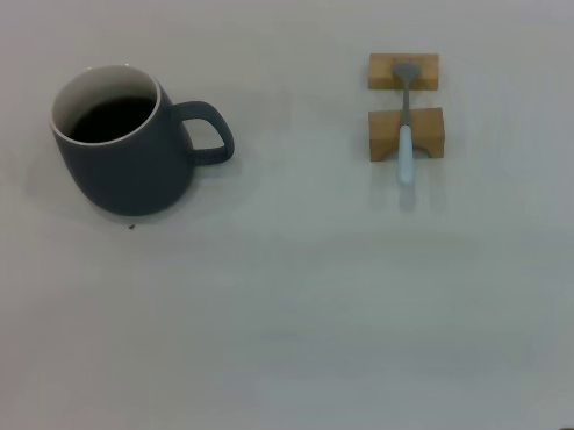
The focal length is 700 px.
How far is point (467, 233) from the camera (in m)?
0.553
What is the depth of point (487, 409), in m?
0.483
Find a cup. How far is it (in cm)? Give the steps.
Position in the image: (130, 156)
Edge pixels: (74, 180), (171, 102)
Size in pixels = sqrt((171 - 74)^2 + (180 - 102)^2) = 124 px
Physical size: about 9.9 cm
Distance from the camera = focal length * physical size / size in pixels = 700 * 9.9 / 124 = 55.9 cm
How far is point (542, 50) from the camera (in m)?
0.646
